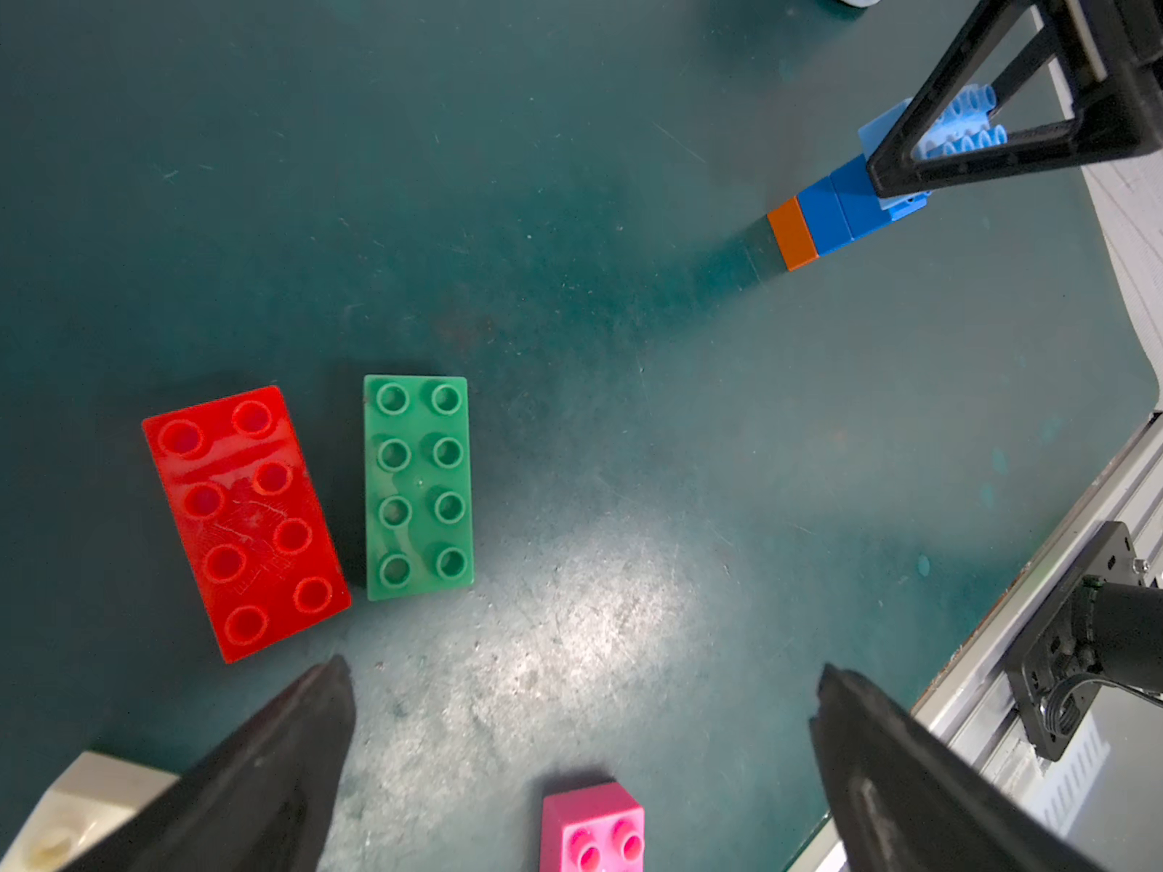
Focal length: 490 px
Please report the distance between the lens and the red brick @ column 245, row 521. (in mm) 132
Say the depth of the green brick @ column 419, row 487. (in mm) 151
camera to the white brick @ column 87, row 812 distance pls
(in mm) 112
